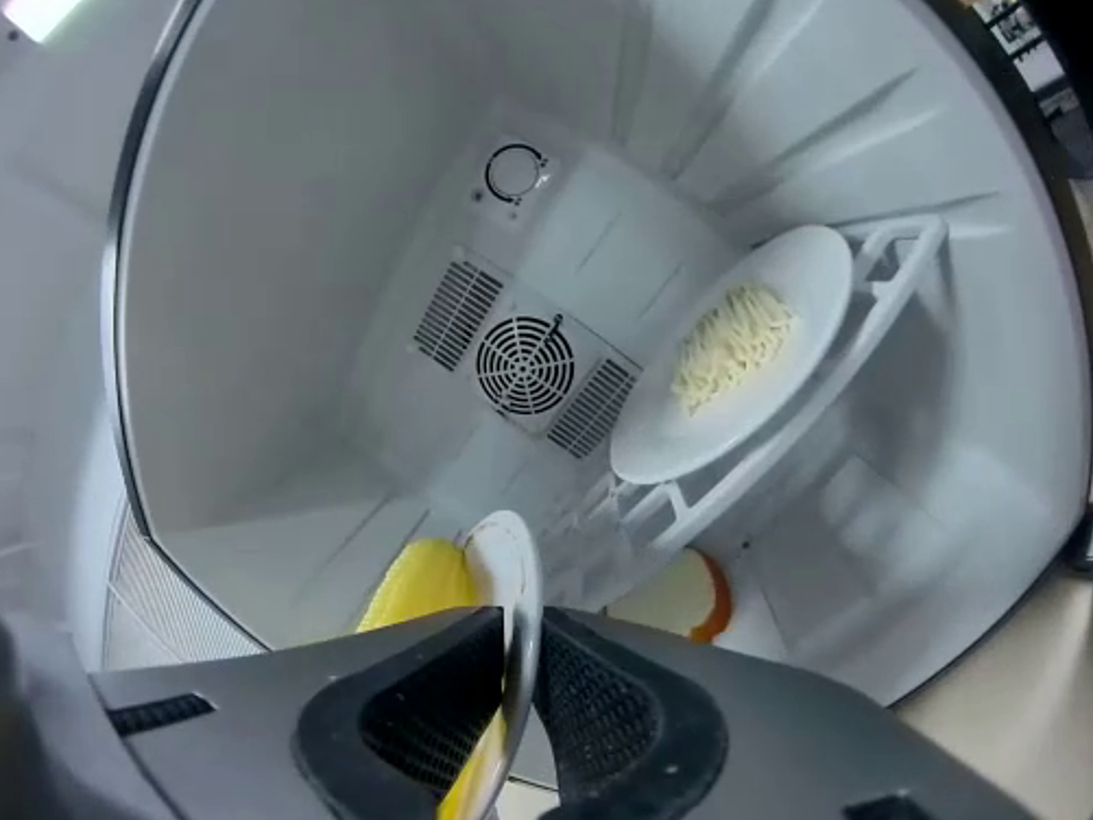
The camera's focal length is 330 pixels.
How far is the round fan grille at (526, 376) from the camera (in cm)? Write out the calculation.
True size ≈ 7.9 cm
Endpoints: (523, 316), (528, 416)
Apparent size = sqrt((528 - 523)^2 + (416 - 316)^2) = 100 px
Distance = focal length * true size / apparent size = 330 * 7.9 / 100 = 26.1 cm
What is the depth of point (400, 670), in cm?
6.4
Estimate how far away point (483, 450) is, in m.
0.304
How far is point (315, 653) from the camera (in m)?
0.065
